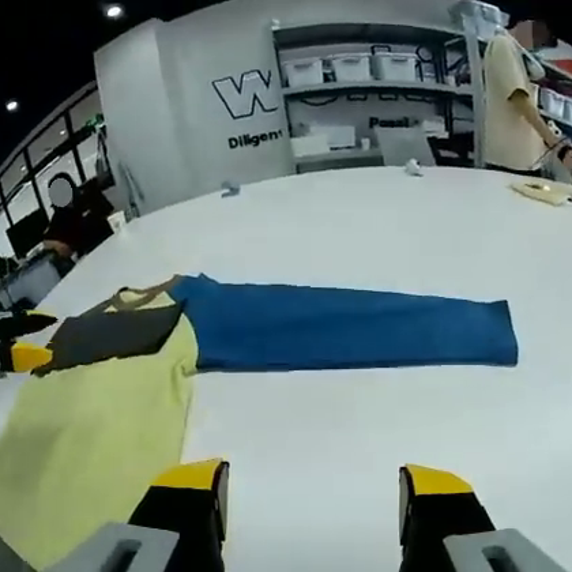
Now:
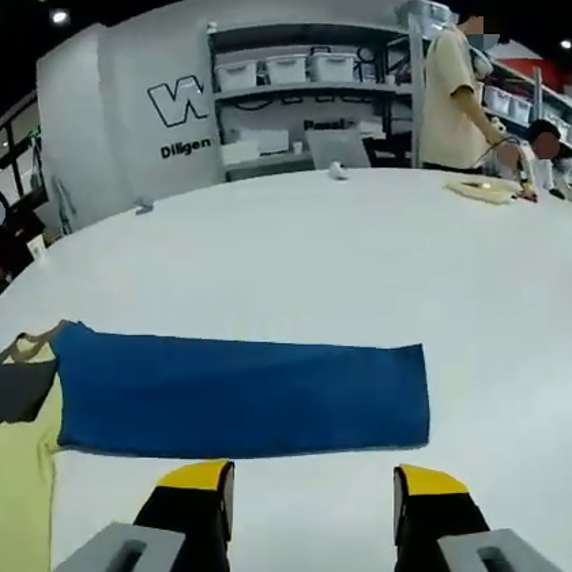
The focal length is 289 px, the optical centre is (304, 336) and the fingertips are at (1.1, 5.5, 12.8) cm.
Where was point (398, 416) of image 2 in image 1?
[492, 344]
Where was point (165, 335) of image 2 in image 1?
[296, 285]
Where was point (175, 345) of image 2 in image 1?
[302, 292]
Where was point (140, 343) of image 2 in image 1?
[271, 291]
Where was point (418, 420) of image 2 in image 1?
[509, 346]
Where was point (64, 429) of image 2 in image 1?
[202, 356]
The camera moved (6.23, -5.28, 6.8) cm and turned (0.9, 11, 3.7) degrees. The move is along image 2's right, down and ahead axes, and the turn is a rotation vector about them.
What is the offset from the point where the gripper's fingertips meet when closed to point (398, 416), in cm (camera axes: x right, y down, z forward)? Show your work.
Match in image 1: (492, 344)
Lens distortion: large, but it mostly cancels out here
Corrected for the turn = (492, 344) rotated by (-0.9, -11, -3.7) degrees = (421, 338)
Shift in y = 338 - 416 = -78 px
Pixels from centre = 338 - 336 = 2 px
Depth = (focal length * move down - pixels from centre * move ahead) / shift = (289 * (-5.28) - 2 * 6.8) / (-78) = (-1525.92 - 13.6) / (-78) = -1539.52 / (-78) = 19.7 cm
Right of the camera ~ 6.9 cm
Down from the camera ~ 5.8 cm
From the fingertips = (right, down, depth) - fingertips = (6.9, 5.8, 19.7) - (1.1, 5.5, 12.8) = (5.8, 0.3, 6.9) cm
Would the fingertips close on that exact spot? no
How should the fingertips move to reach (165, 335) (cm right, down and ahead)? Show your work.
Match in image 1: (296, 285)
Lens distortion: too large to triangulate
Depth ~ 27.8 cm
Right of the camera ~ -14.6 cm
Down from the camera ~ -0.1 cm
From the fingertips = (right, down, depth) - fingertips = (-14.6, -0.1, 27.8) - (1.1, 5.5, 12.8) = (-15.7, -5.6, 15.0) cm
Would the fingertips close on that exact spot? no
